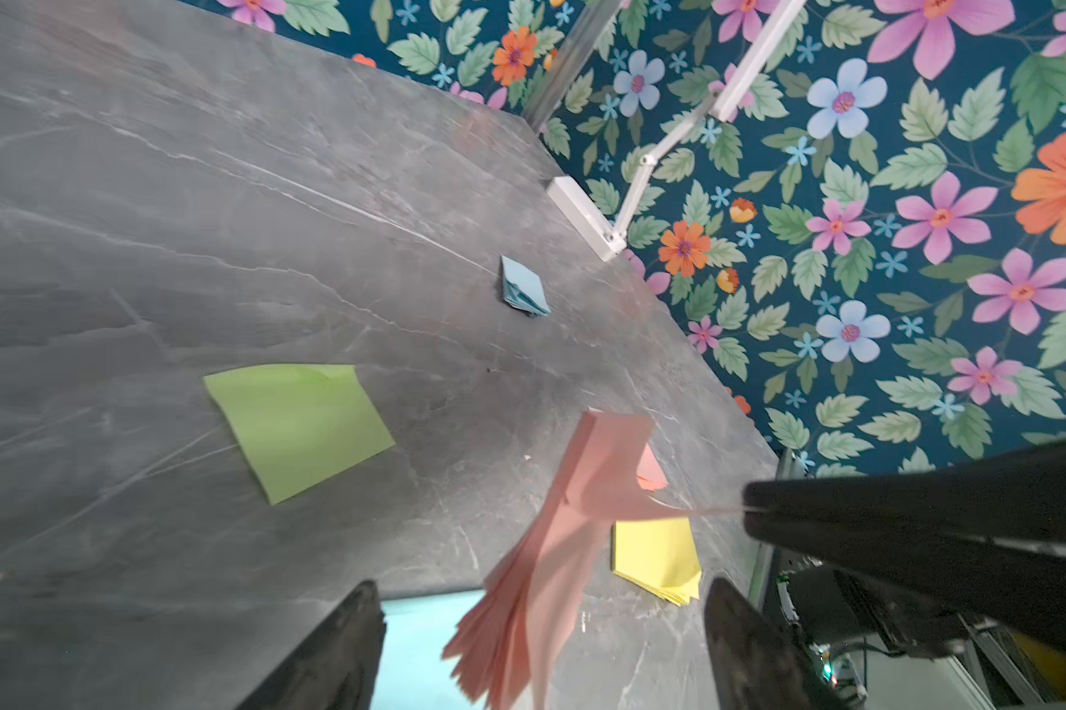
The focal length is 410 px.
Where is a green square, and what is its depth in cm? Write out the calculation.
Pixel: (306, 422)
Edge pixels: (274, 364), (331, 475)
Size in the image = sqrt((331 - 274)^2 + (475 - 364)^2) = 125 px
Actual size: about 7.1 cm
Distance = focal length * actual size / size in the image = 410 * 7.1 / 125 = 23.3 cm
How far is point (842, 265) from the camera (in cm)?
62.5
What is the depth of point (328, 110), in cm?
41.3
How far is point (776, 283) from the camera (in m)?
0.68
